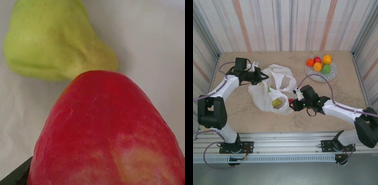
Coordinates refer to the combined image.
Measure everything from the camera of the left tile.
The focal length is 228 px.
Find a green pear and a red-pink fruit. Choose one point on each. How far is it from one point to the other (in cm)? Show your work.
Green pear: pixel (52, 33), depth ≈ 14.7 cm
Red-pink fruit: pixel (107, 152), depth ≈ 7.0 cm
Gap in the image plane ≈ 6.6 cm
Depth gap = 14.7 − 7.0 = 7.7 cm
Distance = √(gap in the image plane² + depth gap²) = √(6.6² + 7.7²) = 10.1 cm
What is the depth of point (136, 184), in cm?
6.7
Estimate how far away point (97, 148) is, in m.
0.070
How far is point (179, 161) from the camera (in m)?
0.077
